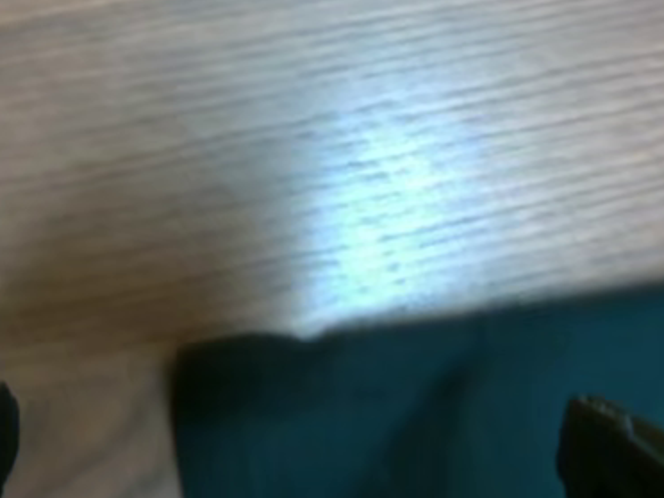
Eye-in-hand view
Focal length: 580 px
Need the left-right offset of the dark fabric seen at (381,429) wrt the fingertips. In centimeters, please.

Right: 2.2 cm.

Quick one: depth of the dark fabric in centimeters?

14.0 cm.

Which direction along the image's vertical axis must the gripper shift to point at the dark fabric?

Down.

